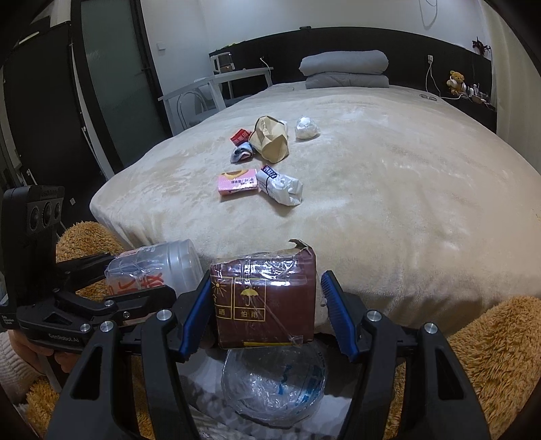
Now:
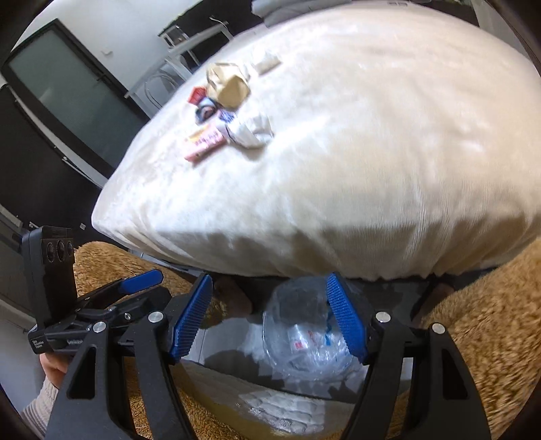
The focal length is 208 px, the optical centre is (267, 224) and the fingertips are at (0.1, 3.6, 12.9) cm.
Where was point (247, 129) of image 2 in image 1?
[286, 189]
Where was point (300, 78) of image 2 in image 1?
[334, 159]
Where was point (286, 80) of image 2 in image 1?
[322, 157]
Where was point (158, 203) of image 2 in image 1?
[177, 219]
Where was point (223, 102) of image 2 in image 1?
[264, 154]
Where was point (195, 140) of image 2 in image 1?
[231, 178]
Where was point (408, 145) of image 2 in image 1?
[403, 238]
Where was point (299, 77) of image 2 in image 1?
[334, 158]
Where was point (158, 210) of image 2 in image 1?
[176, 224]
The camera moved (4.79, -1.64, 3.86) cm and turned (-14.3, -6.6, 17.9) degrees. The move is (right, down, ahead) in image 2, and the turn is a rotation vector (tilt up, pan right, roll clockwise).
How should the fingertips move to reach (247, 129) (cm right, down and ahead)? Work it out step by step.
In image 1: (286, 189)
Lens distortion: small
With the camera's turn undone = (286, 189) rotated by (14.3, 6.6, -17.9) degrees = (291, 123)
Shift in x = 291 - 247 = 44 px
Pixels from centre = 291 - 267 = 24 px
Depth = (focal length * move right - pixels from centre * move ahead) / shift = (208 * 4.79 - 24 * 3.86) / 44 = (996.32 - 92.64) / 44 = 903.68 / 44 = 20.5 cm
Right of the camera ~ -2.2 cm
Down from the camera ~ -10.2 cm
From the fingertips = (right, down, depth) - fingertips = (-2.2, -10.2, 20.5) - (0.1, 3.6, 12.9) = (-2.3, -13.8, 7.6) cm
Between the fingers? no
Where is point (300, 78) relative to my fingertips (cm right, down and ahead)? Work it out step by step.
In image 1: (334, 159)
Lens distortion: too large to triangulate
Estimated depth ~ 22.3 cm
Right of the camera ~ 4.3 cm
Down from the camera ~ -19.3 cm
From the fingertips = (right, down, depth) - fingertips = (4.3, -19.3, 22.3) - (0.1, 3.6, 12.9) = (4.2, -22.9, 9.4) cm
Between the fingers? no
